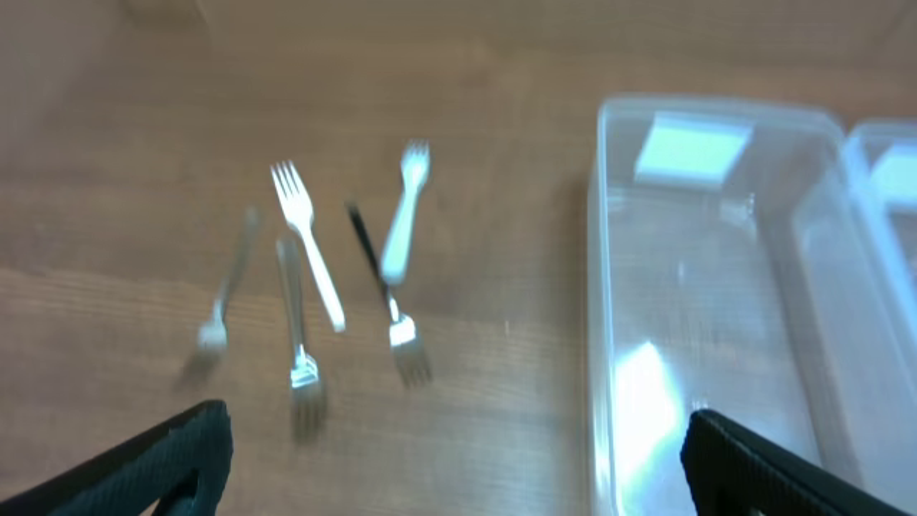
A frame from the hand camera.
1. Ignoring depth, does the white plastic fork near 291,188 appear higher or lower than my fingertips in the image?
higher
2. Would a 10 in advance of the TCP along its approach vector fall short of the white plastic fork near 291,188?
yep
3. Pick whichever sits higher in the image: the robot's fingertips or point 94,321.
point 94,321
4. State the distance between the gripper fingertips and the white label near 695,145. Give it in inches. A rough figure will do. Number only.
15
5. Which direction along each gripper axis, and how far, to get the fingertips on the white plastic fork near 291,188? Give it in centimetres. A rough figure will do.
17 left / 7 down / 37 forward
